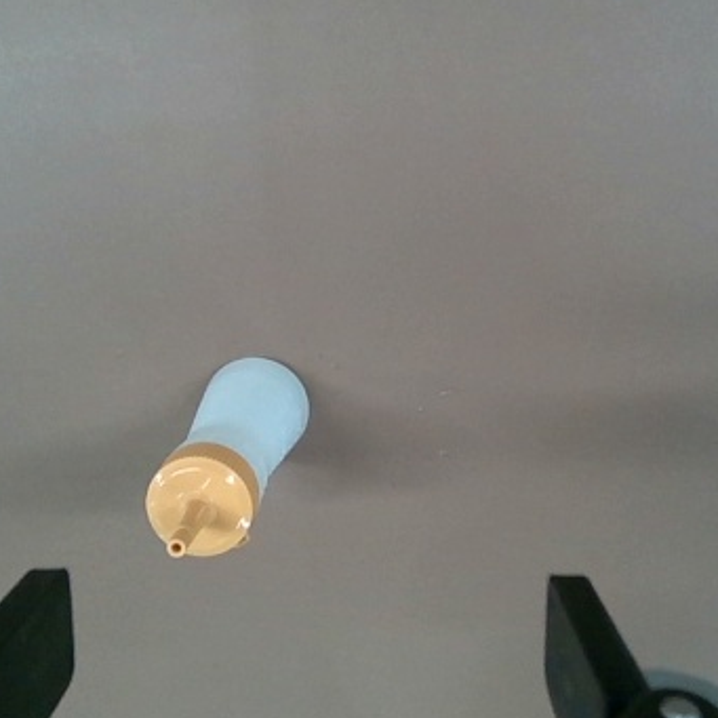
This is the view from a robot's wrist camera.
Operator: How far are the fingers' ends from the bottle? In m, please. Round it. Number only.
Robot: 0.24
